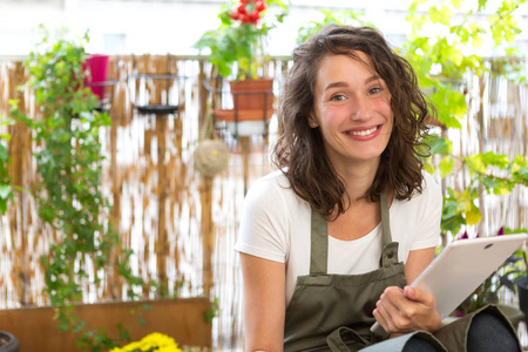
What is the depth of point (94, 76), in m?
2.645
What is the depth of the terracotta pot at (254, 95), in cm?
275.2
